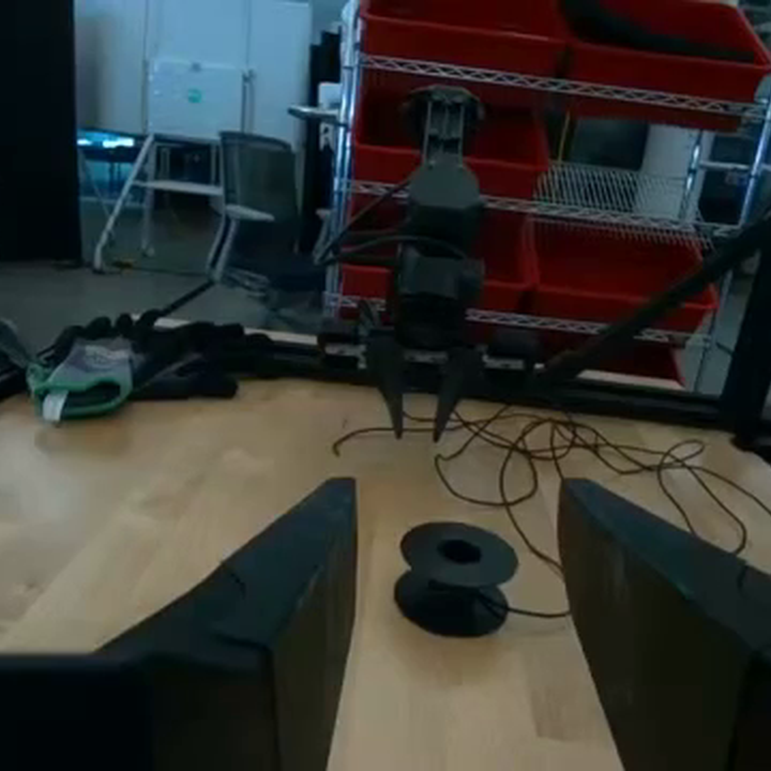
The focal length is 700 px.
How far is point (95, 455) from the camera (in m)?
0.529
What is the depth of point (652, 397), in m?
0.770
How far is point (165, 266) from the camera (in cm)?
454.8
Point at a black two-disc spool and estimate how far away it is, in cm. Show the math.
Location: (463, 560)
Endpoints: (448, 633), (463, 525)
Apparent size = √((463 - 448)² + (633 - 525)²) = 109 px
Real size ≈ 6.2 cm
Distance = focal length × real size / apparent size = 700 × 6.2 / 109 = 39.8 cm
